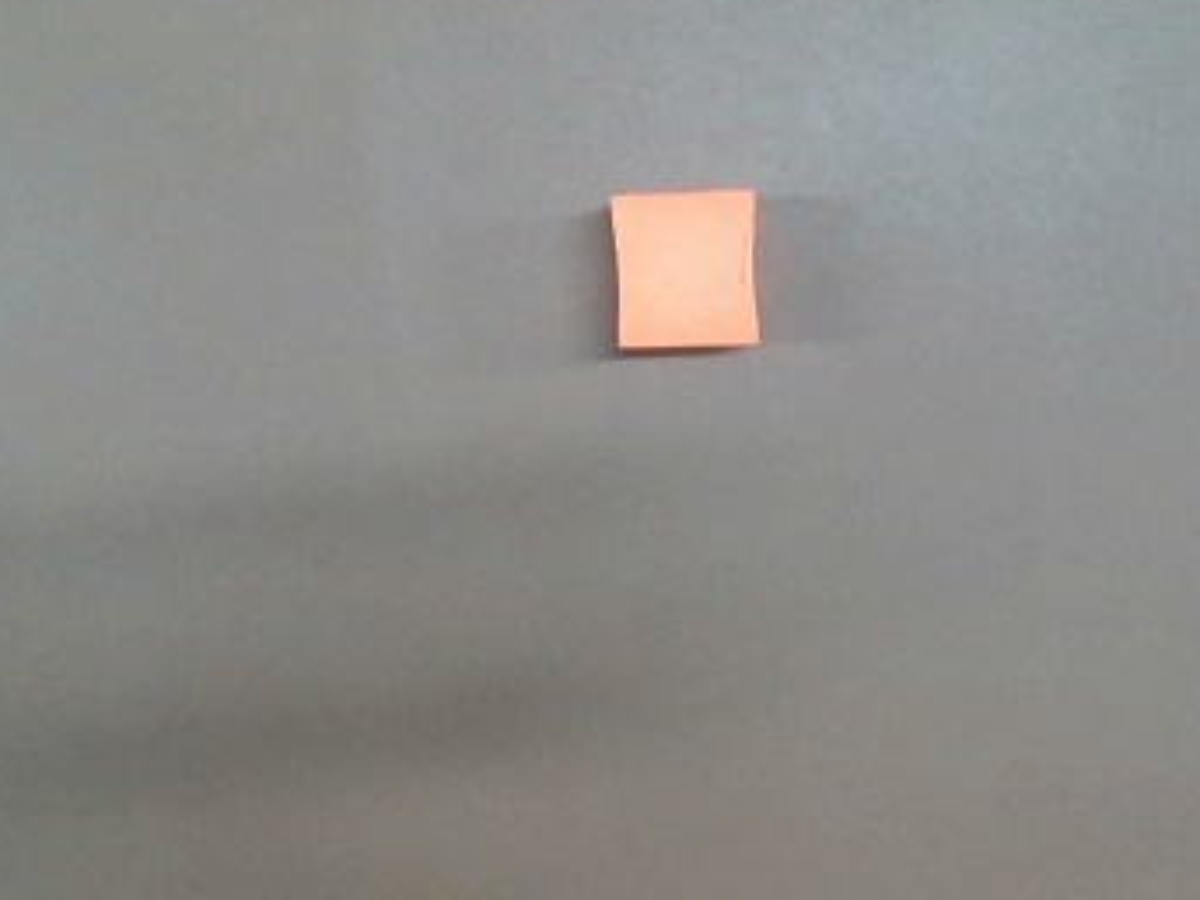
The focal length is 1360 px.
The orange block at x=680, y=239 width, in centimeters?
5.5 centimeters.
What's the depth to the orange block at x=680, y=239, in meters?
0.573 meters.
